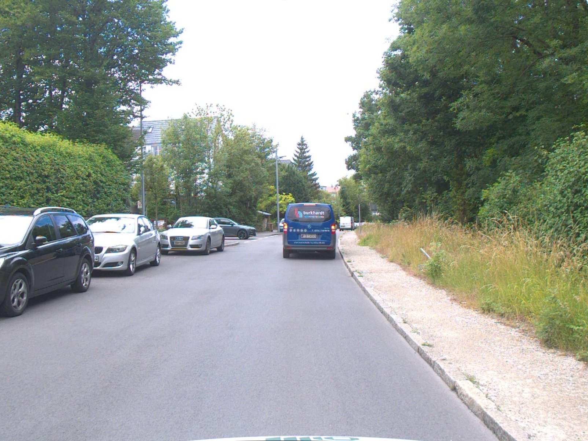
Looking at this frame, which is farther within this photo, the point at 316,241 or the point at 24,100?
the point at 24,100

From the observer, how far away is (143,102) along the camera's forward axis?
91.5ft

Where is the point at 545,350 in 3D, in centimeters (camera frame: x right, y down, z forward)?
(271, 133, 645)

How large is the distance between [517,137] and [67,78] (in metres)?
18.1

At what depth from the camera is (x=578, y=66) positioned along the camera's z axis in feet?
45.8

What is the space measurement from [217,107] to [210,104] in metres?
1.19

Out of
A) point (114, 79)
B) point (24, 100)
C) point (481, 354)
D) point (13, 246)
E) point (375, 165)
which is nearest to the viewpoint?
point (481, 354)

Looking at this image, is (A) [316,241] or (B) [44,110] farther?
(B) [44,110]

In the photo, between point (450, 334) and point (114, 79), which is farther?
point (114, 79)

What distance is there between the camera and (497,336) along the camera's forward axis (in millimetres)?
7222

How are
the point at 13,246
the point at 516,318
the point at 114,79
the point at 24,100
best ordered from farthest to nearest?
the point at 24,100 → the point at 114,79 → the point at 13,246 → the point at 516,318

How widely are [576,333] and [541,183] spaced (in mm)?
5151

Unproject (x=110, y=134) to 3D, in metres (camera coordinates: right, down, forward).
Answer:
(-7.45, -3.34, 23.91)

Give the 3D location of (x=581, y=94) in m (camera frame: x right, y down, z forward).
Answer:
(6.37, -2.67, 13.29)

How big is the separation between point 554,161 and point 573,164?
63cm

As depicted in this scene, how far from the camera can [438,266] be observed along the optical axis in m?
12.1

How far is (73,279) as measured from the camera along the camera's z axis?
35.6 ft

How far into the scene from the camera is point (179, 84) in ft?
90.6

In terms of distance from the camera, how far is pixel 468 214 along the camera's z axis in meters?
32.2

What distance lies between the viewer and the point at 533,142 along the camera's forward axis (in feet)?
61.6

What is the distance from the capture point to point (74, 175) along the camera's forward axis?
19.0 meters

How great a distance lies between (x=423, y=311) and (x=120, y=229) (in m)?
10.4

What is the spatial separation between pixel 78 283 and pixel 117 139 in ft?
46.6
